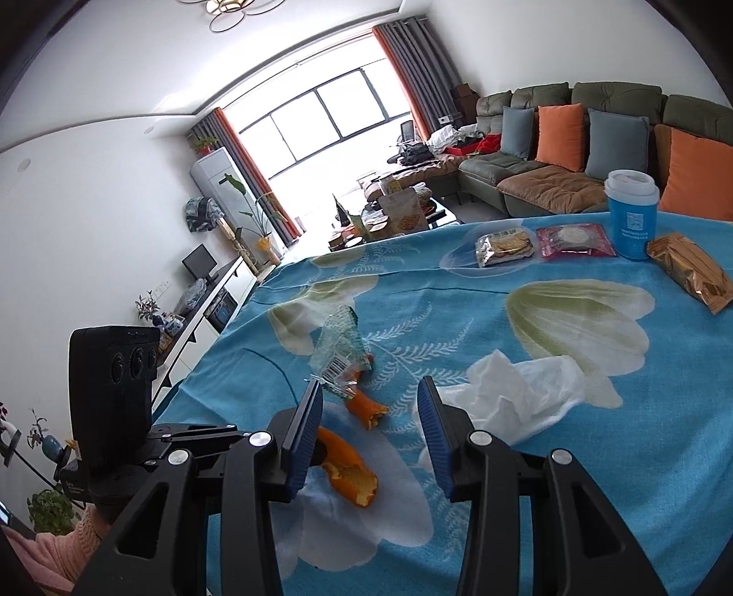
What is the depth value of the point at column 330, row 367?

Measured from the camera, the point at column 330, row 367 is 19.4 cm away.

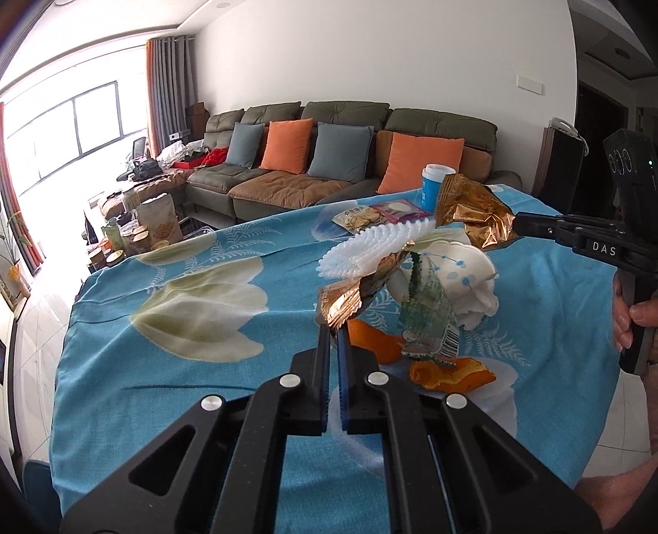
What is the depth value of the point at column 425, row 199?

Measured from the camera, the point at column 425, row 199 is 39.6 cm away.

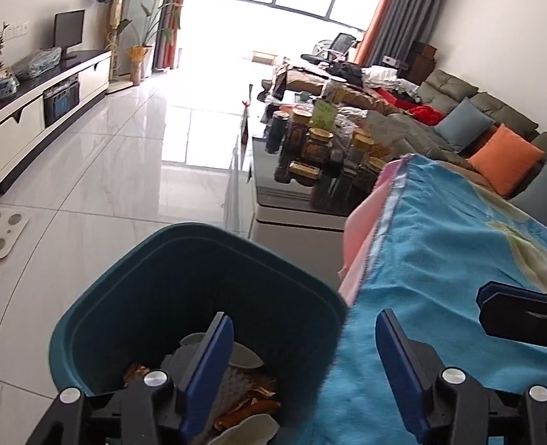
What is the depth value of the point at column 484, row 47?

Measured from the camera, the point at column 484, row 47 is 215.6 cm away.

